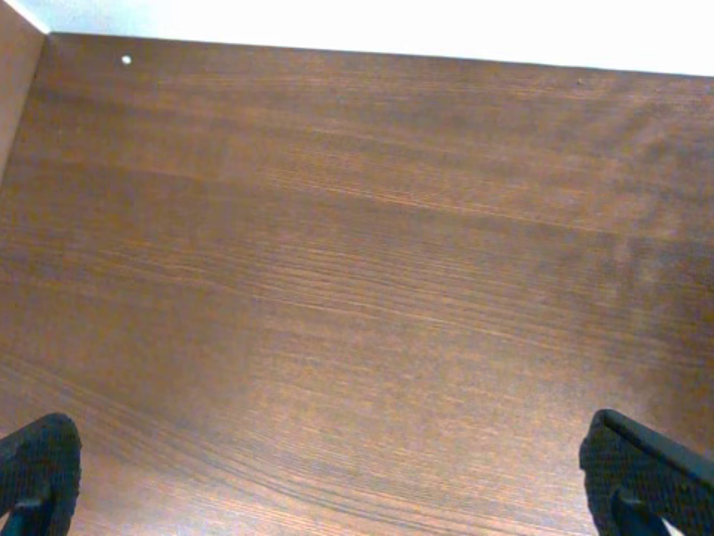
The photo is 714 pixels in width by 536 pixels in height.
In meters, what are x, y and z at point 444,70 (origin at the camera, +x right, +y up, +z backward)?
(0.082, 0.187, -0.458)

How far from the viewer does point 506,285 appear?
41.3 centimetres

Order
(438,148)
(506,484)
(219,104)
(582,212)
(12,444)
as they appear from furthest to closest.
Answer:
(219,104), (438,148), (582,212), (506,484), (12,444)

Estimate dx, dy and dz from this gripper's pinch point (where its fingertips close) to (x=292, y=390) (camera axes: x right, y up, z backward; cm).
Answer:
(-5.5, -7.4, -32.9)

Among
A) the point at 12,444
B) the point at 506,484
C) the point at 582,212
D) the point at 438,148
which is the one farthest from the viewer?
the point at 438,148

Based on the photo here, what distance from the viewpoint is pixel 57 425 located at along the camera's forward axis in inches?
3.22

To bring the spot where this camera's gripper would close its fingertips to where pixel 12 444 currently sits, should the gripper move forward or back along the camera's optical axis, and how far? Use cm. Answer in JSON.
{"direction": "back", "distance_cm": 2.2}

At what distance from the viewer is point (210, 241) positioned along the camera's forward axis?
46.2cm

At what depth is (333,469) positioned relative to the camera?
406 millimetres

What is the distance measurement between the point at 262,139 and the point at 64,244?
0.756ft

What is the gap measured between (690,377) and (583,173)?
0.18m

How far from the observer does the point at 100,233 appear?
482 millimetres

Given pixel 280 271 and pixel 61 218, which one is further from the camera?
pixel 61 218

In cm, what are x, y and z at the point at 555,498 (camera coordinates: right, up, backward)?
(15.5, -18.0, -37.8)

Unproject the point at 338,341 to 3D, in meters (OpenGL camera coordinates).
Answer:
(-0.017, -0.065, -0.426)

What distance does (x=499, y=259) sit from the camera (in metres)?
0.42

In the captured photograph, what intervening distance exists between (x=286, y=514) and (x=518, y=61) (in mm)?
452

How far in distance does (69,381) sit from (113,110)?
28.1cm

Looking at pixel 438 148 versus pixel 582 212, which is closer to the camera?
pixel 582 212

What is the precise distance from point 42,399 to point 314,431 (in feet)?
0.89

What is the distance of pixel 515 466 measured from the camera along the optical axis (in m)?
0.39

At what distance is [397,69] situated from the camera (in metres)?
0.47

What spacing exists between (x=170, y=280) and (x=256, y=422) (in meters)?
0.16

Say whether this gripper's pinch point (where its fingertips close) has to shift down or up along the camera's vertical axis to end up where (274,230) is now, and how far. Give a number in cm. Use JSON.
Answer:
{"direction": "up", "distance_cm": 7.0}

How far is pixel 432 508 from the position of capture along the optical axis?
1.277 ft

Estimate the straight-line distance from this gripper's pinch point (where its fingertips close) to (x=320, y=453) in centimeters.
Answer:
34.0

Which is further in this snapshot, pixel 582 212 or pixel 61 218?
pixel 61 218
